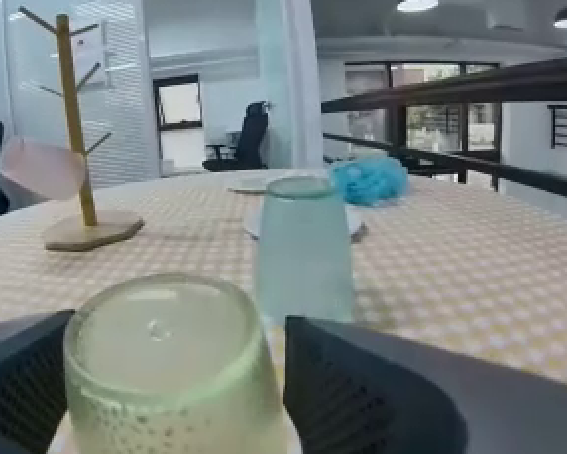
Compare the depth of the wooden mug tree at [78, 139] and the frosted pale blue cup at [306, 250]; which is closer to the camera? frosted pale blue cup
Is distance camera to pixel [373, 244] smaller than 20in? Yes.
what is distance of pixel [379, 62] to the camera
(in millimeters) 4923
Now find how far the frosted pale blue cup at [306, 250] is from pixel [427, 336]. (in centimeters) 9.9
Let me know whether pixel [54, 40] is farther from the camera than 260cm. No.
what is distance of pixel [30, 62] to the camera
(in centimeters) 136.3
